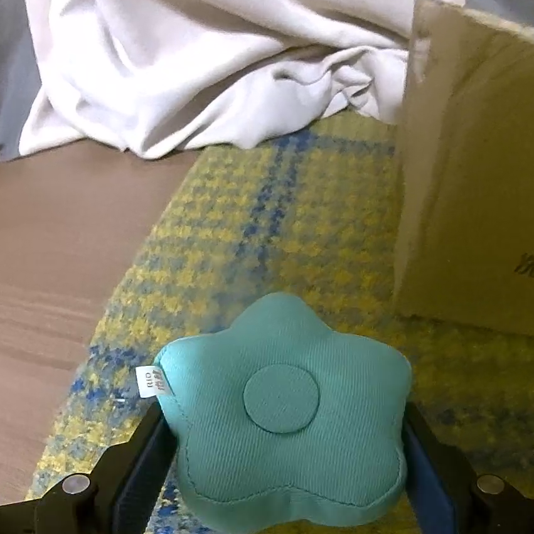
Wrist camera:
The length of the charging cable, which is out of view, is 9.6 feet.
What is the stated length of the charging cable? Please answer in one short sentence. The charging cable is stated to be 9.6 feet long.
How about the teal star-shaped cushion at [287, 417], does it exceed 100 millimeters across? nope
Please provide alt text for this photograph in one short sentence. A robotic gripper holds a teal, star-shaped cushion near a brown carton and a rumpled pale cloth.
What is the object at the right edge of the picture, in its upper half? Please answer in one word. Box
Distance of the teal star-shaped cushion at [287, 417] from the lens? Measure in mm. Along the camera's viewing axis, the teal star-shaped cushion at [287, 417] is 99 millimeters out.
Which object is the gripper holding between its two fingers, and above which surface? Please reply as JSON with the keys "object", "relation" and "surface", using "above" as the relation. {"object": "teal cushion", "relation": "above", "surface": "yellow and blue patterned fabric"}
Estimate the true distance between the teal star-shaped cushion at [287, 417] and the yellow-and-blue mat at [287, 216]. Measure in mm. The teal star-shaped cushion at [287, 417] and the yellow-and-blue mat at [287, 216] sit about 188 millimeters from each other.
